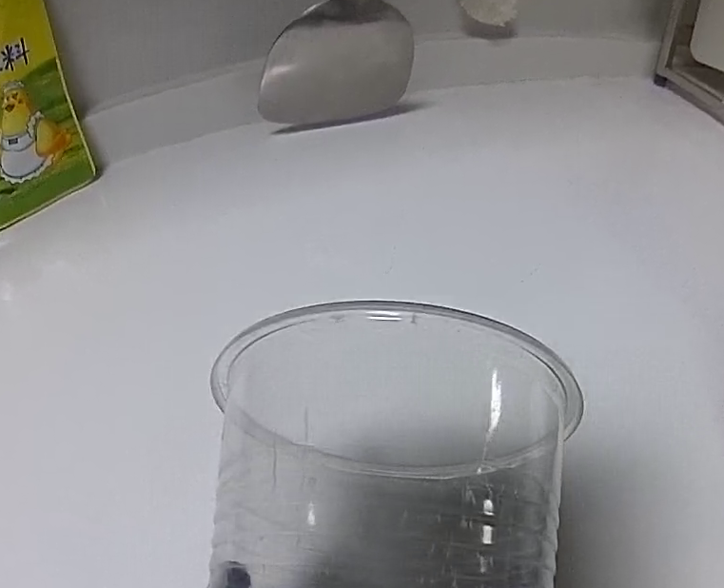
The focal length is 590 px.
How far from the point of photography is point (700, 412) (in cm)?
20.7

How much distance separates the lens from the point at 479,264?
27.3 cm

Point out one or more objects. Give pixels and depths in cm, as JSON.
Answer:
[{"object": "metal spatula", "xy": [339, 49], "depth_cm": 31.6}]

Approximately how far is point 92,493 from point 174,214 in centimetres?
17.1

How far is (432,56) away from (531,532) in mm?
391

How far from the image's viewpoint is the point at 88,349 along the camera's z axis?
0.24 metres

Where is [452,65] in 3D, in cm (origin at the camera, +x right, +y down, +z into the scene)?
(6.7, -17.9, 42.3)

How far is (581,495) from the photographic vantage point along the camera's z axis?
182 mm

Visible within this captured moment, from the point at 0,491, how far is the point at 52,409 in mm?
41

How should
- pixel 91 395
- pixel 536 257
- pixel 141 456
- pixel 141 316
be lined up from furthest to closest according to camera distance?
pixel 536 257 → pixel 141 316 → pixel 91 395 → pixel 141 456

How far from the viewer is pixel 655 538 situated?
168 mm

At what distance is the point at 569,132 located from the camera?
0.39 meters

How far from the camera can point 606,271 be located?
271 millimetres

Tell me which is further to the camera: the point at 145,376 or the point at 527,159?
the point at 527,159

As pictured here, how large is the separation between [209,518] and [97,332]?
0.372 feet

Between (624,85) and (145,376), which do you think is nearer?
(145,376)

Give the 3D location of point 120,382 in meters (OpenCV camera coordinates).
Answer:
(-0.099, 0.033, 0.223)

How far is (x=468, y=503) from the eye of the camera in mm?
89
